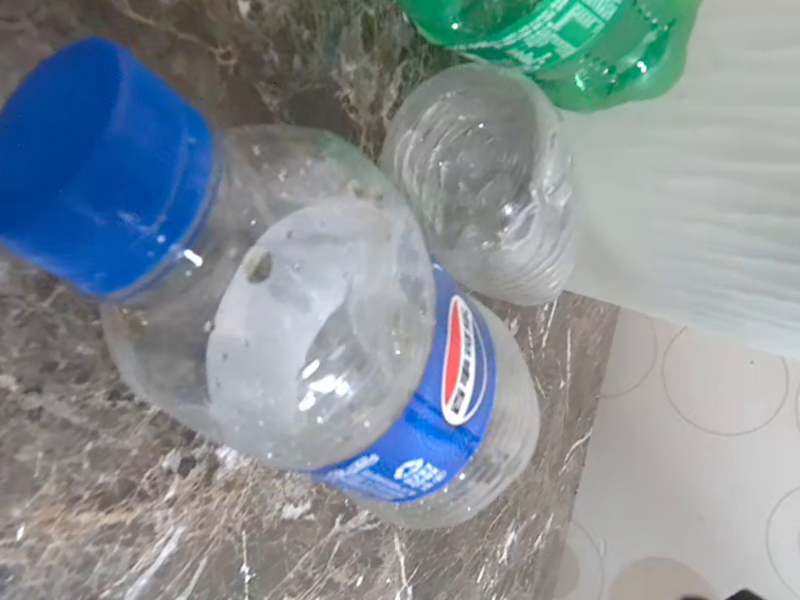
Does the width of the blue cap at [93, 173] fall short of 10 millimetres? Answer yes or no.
No

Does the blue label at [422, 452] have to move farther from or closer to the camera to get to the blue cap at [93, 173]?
Closer

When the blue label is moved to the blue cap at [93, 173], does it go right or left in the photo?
Left

